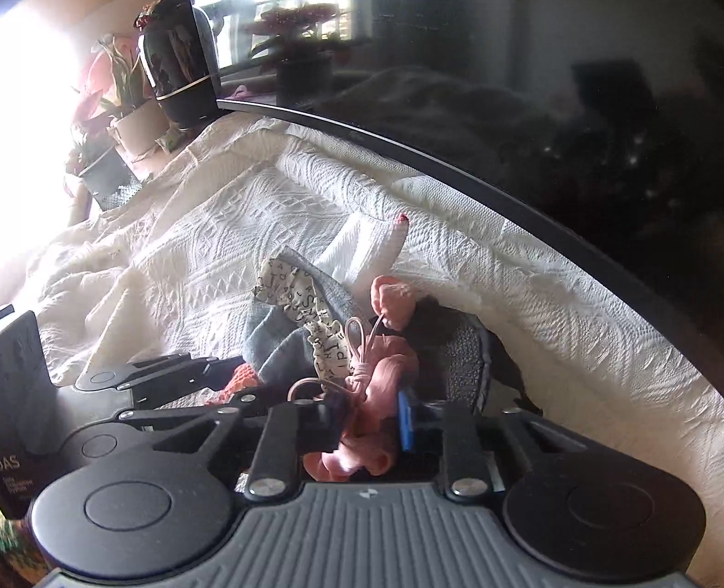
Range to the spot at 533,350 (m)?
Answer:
Looks like 0.183 metres.
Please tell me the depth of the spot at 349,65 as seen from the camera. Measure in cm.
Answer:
Its depth is about 23.7 centimetres.
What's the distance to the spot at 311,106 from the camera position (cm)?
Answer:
Roughly 32.0 centimetres from the viewpoint.
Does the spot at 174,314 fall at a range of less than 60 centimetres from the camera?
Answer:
yes
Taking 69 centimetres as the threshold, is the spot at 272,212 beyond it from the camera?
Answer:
no
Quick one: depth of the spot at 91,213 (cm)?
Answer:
About 61.7 centimetres from the camera.
